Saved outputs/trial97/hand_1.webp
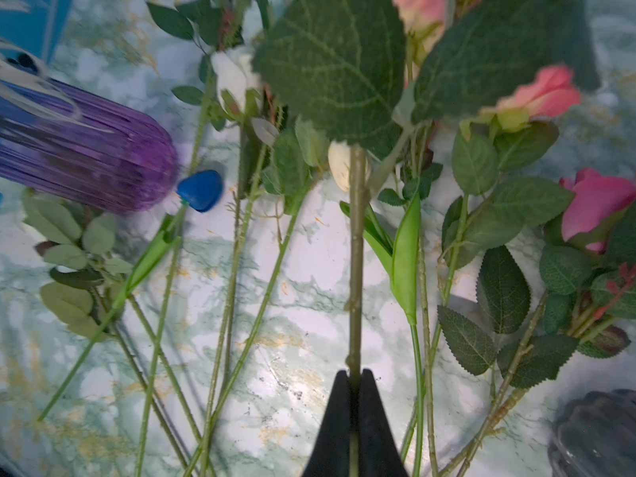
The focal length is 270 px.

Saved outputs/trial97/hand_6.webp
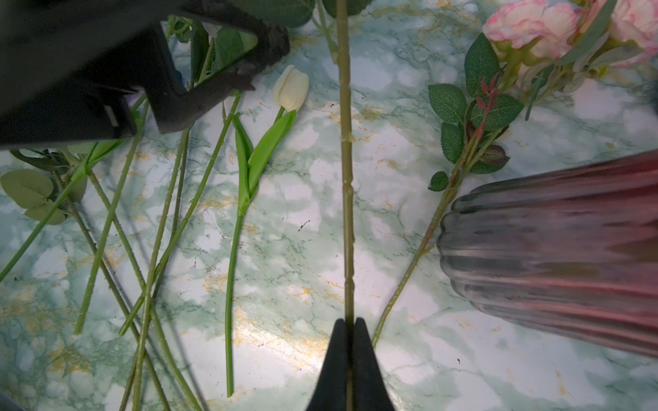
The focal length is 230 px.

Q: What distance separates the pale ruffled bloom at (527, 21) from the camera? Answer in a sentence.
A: The camera is separated from the pale ruffled bloom at (527, 21) by 0.194m.
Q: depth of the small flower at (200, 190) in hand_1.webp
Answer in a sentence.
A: The range from the camera to the small flower at (200, 190) in hand_1.webp is 0.284m.
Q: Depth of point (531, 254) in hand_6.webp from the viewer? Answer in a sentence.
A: The camera sees point (531, 254) in hand_6.webp at a depth of 0.113m.
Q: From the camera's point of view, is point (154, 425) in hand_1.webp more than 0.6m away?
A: Nope
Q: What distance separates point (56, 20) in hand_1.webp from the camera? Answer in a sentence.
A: Point (56, 20) in hand_1.webp sits 0.404m from the camera.
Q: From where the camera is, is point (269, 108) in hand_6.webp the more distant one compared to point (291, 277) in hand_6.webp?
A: Yep
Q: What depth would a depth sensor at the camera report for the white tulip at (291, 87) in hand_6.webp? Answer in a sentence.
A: The white tulip at (291, 87) in hand_6.webp appears at a camera distance of 0.244m.
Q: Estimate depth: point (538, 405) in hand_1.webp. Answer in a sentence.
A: The distance from the camera to point (538, 405) in hand_1.webp is 0.196m.
